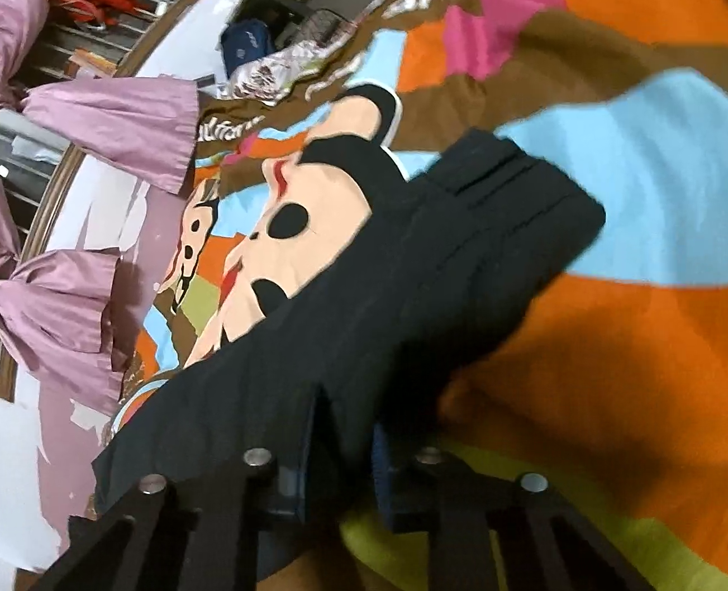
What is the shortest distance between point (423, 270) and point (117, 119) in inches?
43.13

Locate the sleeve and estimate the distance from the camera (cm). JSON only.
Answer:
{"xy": [402, 294], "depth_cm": 13.1}

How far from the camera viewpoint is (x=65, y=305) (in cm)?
71.8

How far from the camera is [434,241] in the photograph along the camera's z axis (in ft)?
0.448

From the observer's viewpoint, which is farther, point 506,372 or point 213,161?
point 213,161

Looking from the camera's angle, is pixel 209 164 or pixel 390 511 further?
pixel 209 164

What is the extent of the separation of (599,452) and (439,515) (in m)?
0.067

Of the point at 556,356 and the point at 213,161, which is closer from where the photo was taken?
the point at 556,356

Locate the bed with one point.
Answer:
(682, 339)

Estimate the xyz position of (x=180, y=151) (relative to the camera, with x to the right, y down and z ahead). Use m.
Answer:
(-0.541, -0.438, 0.856)

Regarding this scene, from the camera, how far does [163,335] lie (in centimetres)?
67.6

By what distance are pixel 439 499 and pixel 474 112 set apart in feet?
0.682

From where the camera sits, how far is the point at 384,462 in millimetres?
81

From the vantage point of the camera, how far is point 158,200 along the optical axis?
36.08 inches

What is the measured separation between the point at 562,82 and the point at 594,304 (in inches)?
4.79

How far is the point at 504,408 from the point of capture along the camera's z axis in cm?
11.8

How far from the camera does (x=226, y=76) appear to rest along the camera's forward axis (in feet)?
2.939

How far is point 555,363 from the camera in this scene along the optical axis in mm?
107

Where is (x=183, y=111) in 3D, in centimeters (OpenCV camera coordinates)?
(-54.4, -57.4, 84.0)
